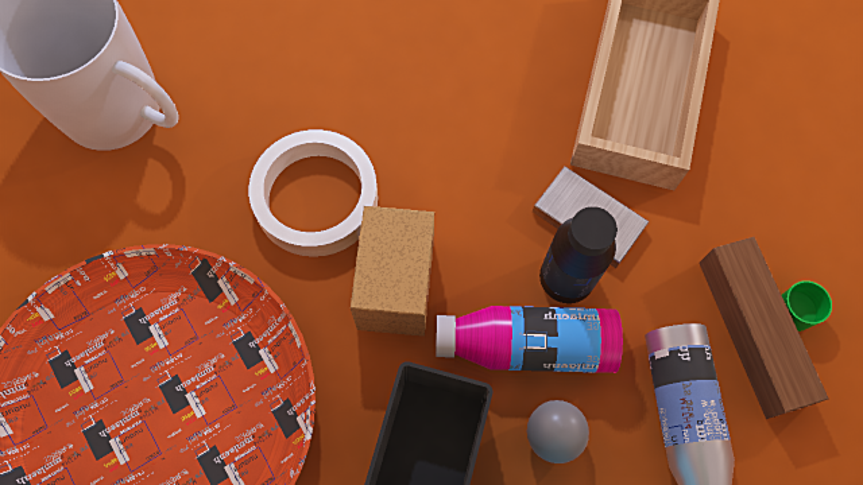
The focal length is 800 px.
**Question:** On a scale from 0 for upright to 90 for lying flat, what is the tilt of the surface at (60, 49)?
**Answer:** approx. 4°

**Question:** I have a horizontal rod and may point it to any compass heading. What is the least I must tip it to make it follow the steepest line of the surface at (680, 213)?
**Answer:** approx. 0°

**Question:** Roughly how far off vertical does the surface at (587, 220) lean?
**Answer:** approx. 90°

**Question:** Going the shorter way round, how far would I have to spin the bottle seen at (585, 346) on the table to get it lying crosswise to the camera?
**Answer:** approx. 1°

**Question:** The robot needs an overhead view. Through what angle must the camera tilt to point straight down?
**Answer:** approx. 20°

